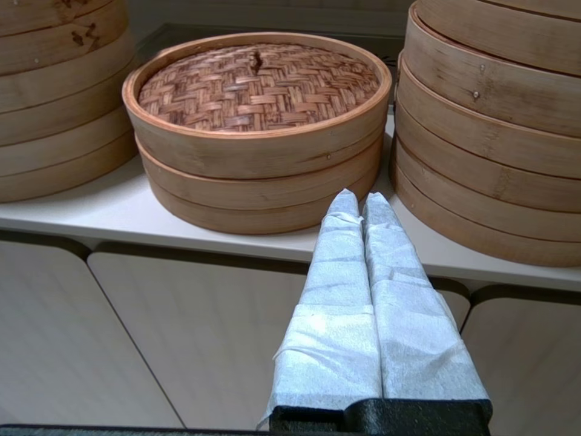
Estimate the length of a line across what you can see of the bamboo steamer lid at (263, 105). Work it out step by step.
Real size ≈ 23.7 cm
Edges: (126, 105), (387, 105)
Size in the image = 387 - 126 = 261 px
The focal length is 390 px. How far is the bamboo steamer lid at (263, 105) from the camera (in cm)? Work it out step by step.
Distance from the camera = focal length * real size / size in the image = 390 * 23.7 / 261 = 35.4 cm
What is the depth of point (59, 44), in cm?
35.9
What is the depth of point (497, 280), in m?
0.36
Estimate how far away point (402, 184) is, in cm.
40.0
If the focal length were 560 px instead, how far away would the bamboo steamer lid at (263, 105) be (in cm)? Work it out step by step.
Distance from the camera = focal length * real size / size in the image = 560 * 23.7 / 261 = 50.9 cm
